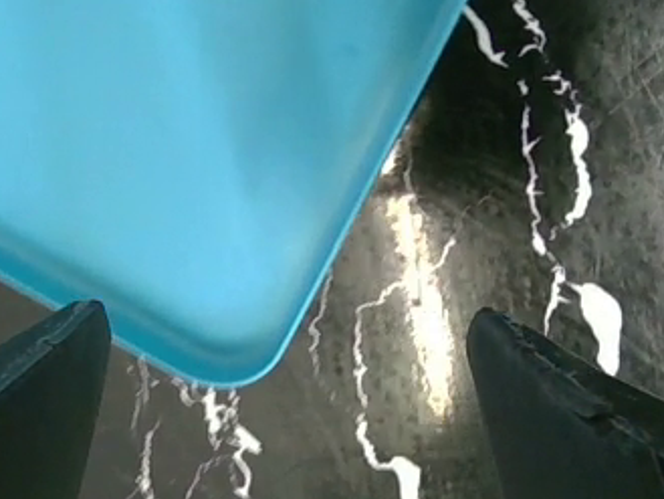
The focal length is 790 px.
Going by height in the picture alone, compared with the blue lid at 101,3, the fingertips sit lower.
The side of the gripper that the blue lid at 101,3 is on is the left.
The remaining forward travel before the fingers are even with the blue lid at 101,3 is 8.3 cm.
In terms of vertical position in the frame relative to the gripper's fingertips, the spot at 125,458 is further down.
